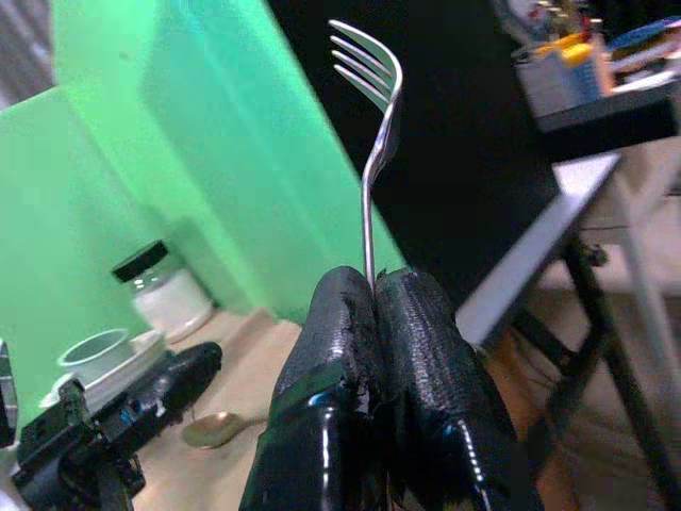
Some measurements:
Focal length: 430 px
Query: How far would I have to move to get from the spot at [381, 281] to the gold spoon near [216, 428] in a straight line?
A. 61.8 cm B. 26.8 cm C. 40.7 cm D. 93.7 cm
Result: C
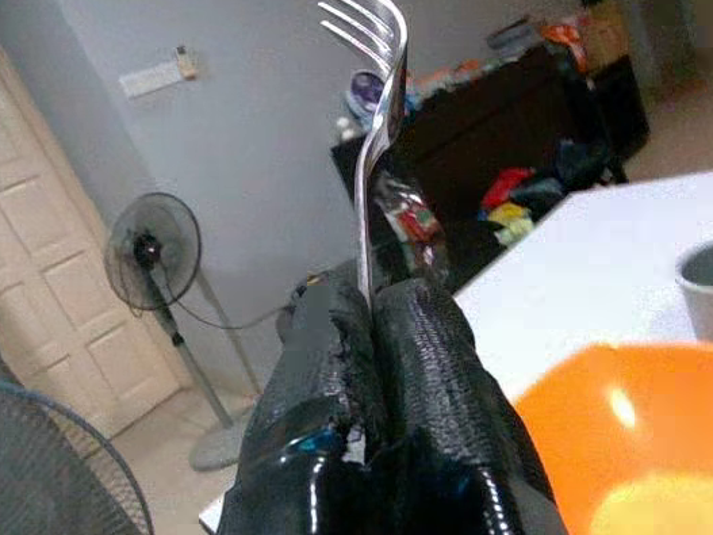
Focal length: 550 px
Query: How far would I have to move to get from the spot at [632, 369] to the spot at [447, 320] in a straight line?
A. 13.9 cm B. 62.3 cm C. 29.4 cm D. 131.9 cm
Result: C
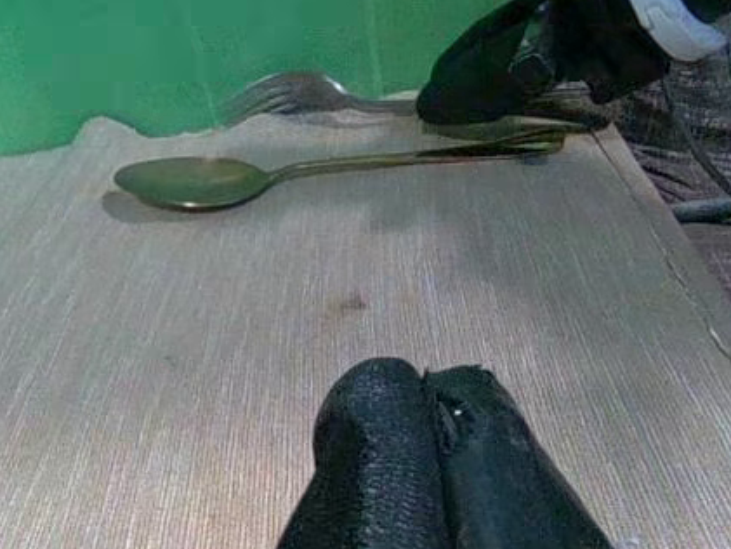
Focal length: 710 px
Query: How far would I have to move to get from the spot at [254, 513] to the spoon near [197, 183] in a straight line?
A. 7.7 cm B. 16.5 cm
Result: B
